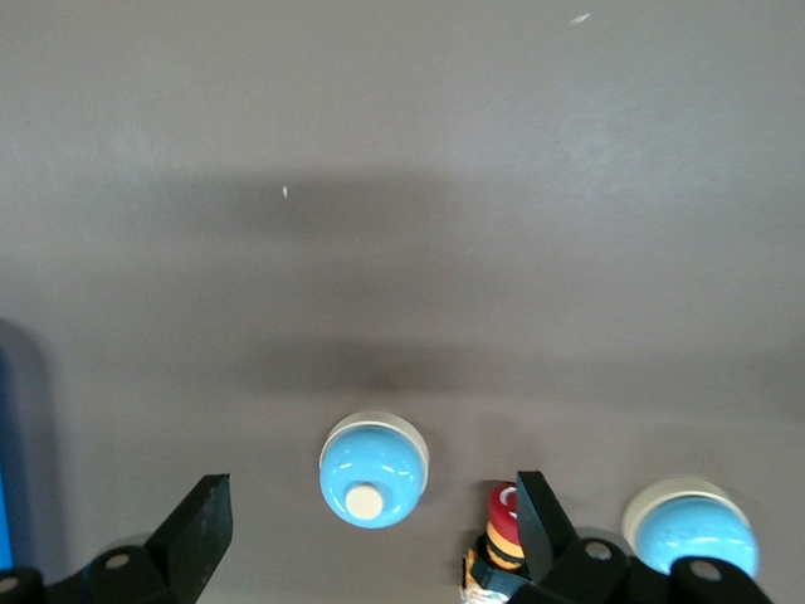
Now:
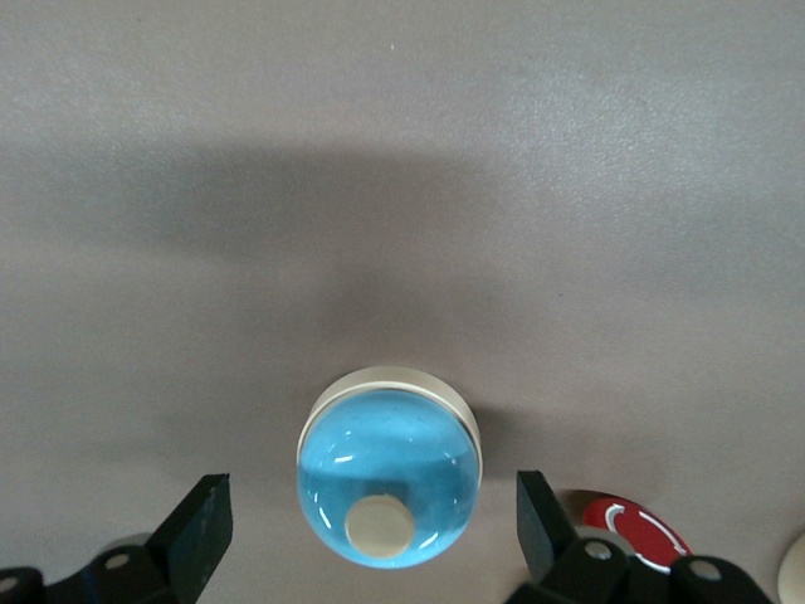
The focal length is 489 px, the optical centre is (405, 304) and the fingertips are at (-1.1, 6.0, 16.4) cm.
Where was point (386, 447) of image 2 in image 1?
[369, 459]
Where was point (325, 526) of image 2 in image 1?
[332, 499]
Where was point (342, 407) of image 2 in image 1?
[344, 436]
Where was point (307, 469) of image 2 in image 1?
[325, 471]
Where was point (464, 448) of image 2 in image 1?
[415, 461]
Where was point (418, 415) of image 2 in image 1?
[388, 442]
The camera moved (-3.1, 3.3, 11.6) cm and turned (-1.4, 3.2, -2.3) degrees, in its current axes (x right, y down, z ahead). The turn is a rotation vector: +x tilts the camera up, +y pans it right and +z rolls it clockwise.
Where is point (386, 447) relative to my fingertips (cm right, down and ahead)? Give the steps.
Match in image 1: (369, 459)
Lens distortion: small
Without the rotation = (369, 459) rotated by (1.4, -3.2, 2.3) degrees = (336, 445)
Shift in x = 336 - 386 = -50 px
Pixels from centre = 336 - 405 = -69 px
Depth = (focal length * move right - pixels from centre * move ahead) / shift = (489 * (-3.1) - (-69) * 11.6) / (-50) = (-1515.9 - (-800.4)) / (-50) = -715.5 / (-50) = 14.3 cm
Right of the camera = (x - centre x) * depth / focal length = (386 - 405) * 14.3 / 489 = -0.6 cm
Down from the camera = (y - centre y) * depth / focal length = (447 - 304) * 14.3 / 489 = 4.2 cm
Offset = (right, down, depth) - fingertips = (-0.6, 4.2, 14.3) - (-1.1, 6.0, 16.4) = (0.5, -1.8, -2.1) cm
Between the fingers? no
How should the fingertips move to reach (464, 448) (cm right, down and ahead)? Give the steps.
Match in image 1: (415, 461)
Lens distortion: small
Without the rotation = (415, 461) rotated by (1.4, -3.2, 2.3) degrees = (382, 448)
Shift in x = 382 - 464 = -82 px
Pixels from centre = 382 - 405 = -23 px
Depth = (focal length * move right - pixels from centre * move ahead) / shift = (489 * (-3.1) - (-23) * 11.6) / (-82) = (-1515.9 - (-266.8)) / (-82) = -1249.1 / (-82) = 15.2 cm
Right of the camera = (x - centre x) * depth / focal length = (464 - 405) * 15.2 / 489 = 1.8 cm
Down from the camera = (y - centre y) * depth / focal length = (448 - 304) * 15.2 / 489 = 4.5 cm
Offset = (right, down, depth) - fingertips = (1.8, 4.5, 15.2) - (-1.1, 6.0, 16.4) = (2.9, -1.5, -1.2) cm
Between the fingers? maybe
